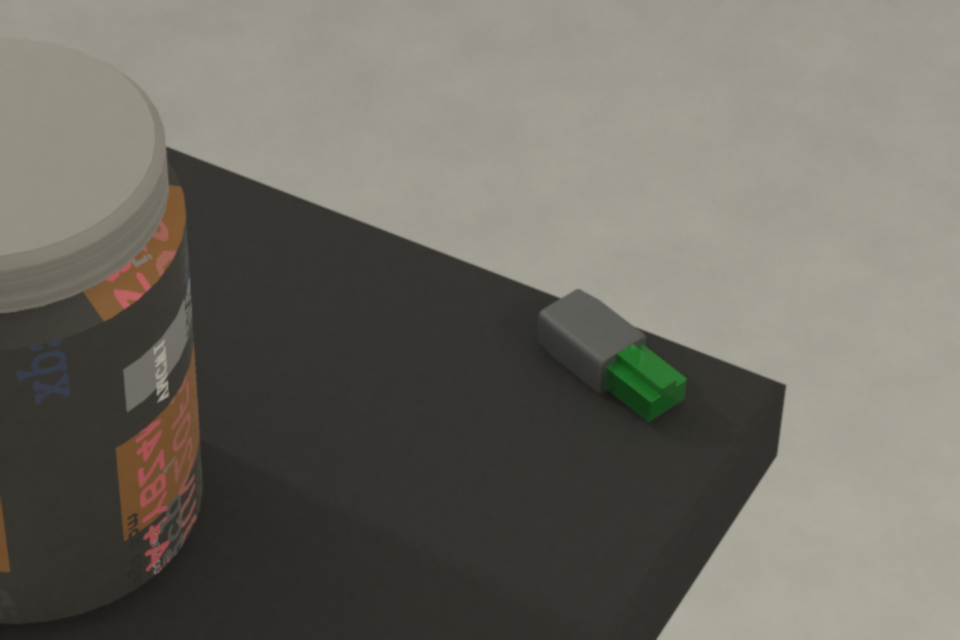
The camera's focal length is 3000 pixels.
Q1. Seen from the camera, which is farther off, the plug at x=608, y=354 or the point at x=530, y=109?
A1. point at x=530, y=109

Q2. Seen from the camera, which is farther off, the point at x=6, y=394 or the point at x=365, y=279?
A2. point at x=365, y=279

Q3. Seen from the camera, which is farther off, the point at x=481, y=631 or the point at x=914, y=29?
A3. point at x=914, y=29

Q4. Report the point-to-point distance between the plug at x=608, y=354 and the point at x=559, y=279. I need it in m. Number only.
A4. 1.21

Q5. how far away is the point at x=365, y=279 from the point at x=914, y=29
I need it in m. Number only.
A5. 1.42

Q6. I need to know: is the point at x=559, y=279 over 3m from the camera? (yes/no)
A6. No.

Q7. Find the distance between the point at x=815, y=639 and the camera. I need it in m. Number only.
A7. 1.69

